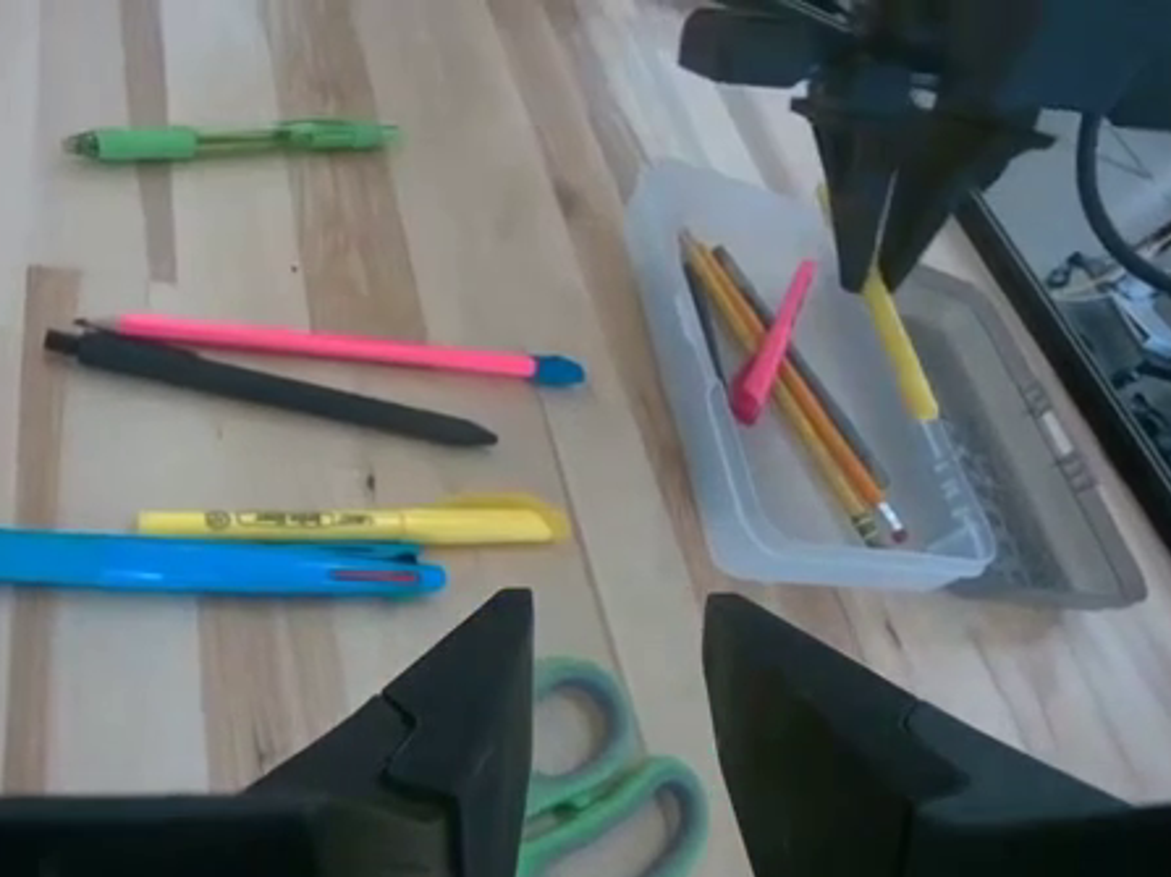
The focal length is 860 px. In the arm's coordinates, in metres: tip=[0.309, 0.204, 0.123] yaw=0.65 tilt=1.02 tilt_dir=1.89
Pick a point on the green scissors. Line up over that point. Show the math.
Green scissors: at (603, 784)
Going straight down, the gripper lands at: (319, 824)
Error right in the picture: about 0.083 m
Error up in the picture: about 0.018 m
Picture right, in the arm's axes = (cos(yaw), sin(yaw)) = (cos(0.65), sin(0.65)) = (0.796, 0.605)
Picture up, in the arm's axes = (-sin(yaw), cos(yaw)) = (-0.605, 0.796)
Move = error right * picture right + error up * picture up = 0.083 * (0.796, 0.605) + 0.018 * (-0.605, 0.796) = (0.055, 0.065) m
Goal = tip + move = (0.309, 0.204) + (0.055, 0.065) = (0.364, 0.269) m
Length of the move = sqrt(0.055^2 + 0.065^2) = 0.085 m
Lined up to begin with (within 0.02 m)? 0.085 >= 0.02, so no
